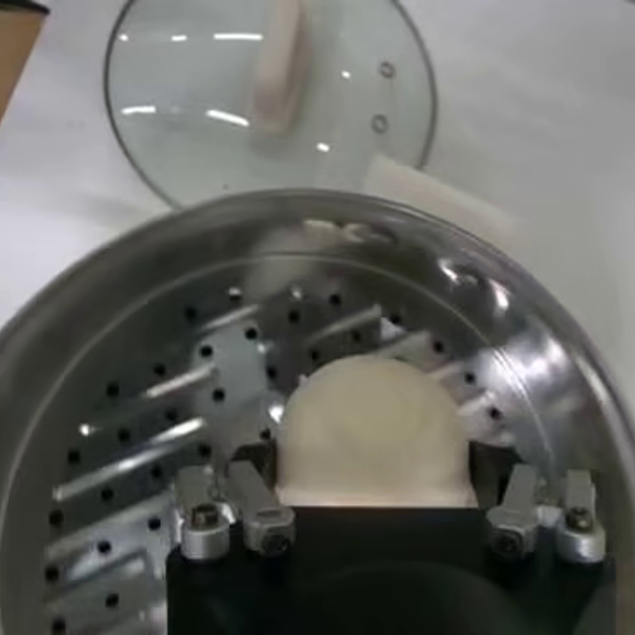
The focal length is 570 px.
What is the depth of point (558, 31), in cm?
57.1
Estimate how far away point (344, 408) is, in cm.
23.1
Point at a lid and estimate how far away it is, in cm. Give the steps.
Position in the image: (264, 92)
Opposite edges: (107, 102), (433, 102)
Size in pixels = 433 - 107 = 326 px
Physical size ≈ 28.4 cm
Depth = focal length × physical size / size in pixels = 570 × 28.4 / 326 = 49.7 cm
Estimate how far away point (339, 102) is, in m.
0.508
